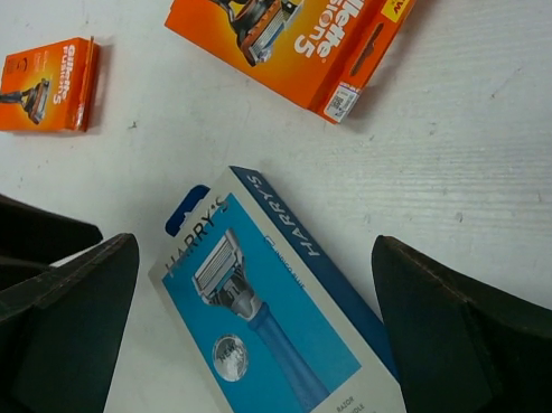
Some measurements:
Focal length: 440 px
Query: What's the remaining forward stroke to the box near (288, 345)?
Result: Estimated 0.010 meters.
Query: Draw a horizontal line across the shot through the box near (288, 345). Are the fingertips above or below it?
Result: The fingertips appear above the box near (288, 345) in the shot.
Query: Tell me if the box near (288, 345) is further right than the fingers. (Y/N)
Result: Y
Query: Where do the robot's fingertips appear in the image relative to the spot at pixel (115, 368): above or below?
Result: The robot's fingertips appear above the spot at pixel (115, 368) in the image.
